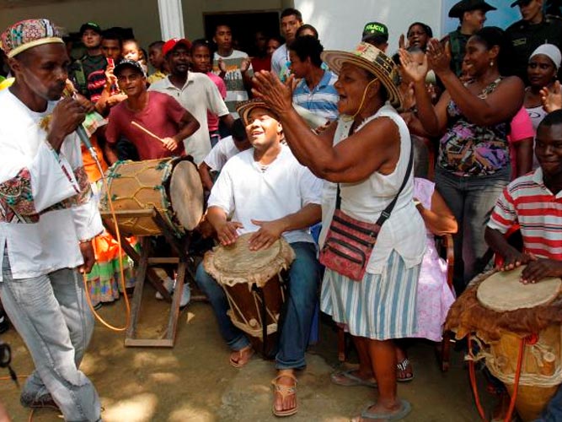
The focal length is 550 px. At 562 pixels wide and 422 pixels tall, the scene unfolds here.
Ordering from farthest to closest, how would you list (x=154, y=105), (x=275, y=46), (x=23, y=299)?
(x=275, y=46), (x=154, y=105), (x=23, y=299)

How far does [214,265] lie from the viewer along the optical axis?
3.41 m

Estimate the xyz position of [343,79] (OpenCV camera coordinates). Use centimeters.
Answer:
(32, -68, 284)

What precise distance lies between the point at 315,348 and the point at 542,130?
7.11ft

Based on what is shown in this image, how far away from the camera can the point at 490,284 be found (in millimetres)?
2700

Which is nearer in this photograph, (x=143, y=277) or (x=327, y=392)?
(x=327, y=392)

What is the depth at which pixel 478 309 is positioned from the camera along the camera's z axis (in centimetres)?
256

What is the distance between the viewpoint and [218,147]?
4473mm

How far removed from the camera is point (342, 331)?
3710 mm

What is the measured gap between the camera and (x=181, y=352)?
4.11 metres

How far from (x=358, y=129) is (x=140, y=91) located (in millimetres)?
2644

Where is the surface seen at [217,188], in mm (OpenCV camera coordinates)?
(-449, -159, 3923)

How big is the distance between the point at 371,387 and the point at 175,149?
2.64 metres

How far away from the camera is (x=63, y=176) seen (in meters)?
2.65

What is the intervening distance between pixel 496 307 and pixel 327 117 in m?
2.77

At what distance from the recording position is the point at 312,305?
139 inches

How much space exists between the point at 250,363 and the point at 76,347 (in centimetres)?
120

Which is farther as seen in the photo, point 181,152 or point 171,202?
point 181,152

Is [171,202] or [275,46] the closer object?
[171,202]

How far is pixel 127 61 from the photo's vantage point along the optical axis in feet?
15.4

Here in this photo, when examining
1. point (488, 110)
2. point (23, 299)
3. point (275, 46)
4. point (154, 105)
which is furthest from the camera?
point (275, 46)

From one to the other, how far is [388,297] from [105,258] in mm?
2865

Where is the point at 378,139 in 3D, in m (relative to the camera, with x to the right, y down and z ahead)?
(0.47, -0.34, 2.65)
